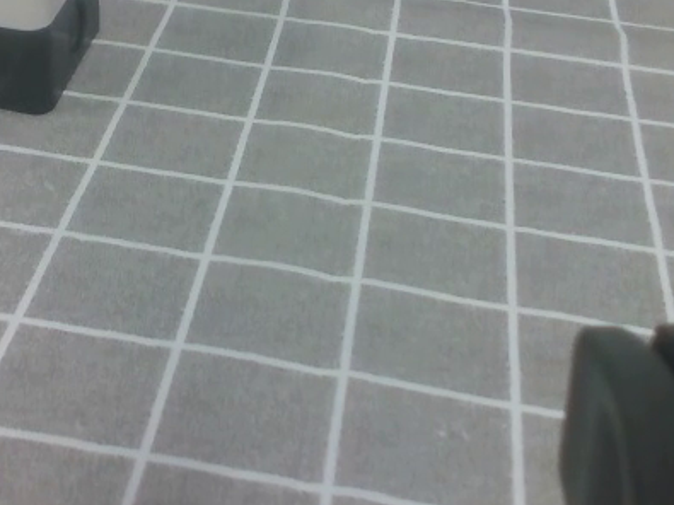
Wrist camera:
Report the depth value at the surface at column 548, row 475. Use cm. Reply in plain English. Answer: Measured from the camera, the surface at column 548, row 475 is 28.1 centimeters away.
Give me the range from the camera to the surface at column 652, row 171. Use cm. Reply in plain English. Answer: Along the camera's viewing axis, the surface at column 652, row 171 is 39.2 centimeters out.
How far back from the lens is the surface at column 24, row 328, in cm? Reply in plain English. Answer: The surface at column 24, row 328 is at a depth of 29.4 centimeters.
